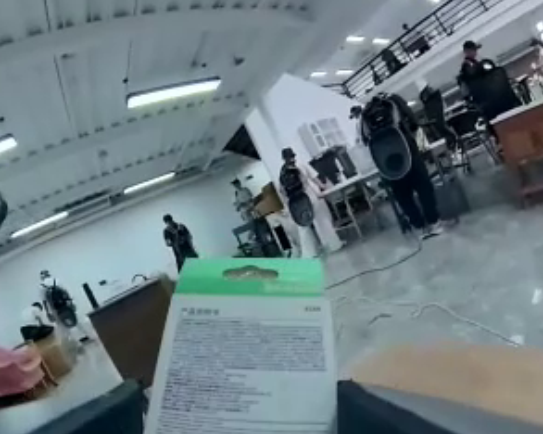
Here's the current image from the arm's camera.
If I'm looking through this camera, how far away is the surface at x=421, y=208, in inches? about 100.2 inches
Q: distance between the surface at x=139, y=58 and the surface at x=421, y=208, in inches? about 125.4 inches
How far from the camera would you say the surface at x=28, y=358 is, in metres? about 2.239 metres
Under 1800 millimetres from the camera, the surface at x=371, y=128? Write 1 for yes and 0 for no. 0
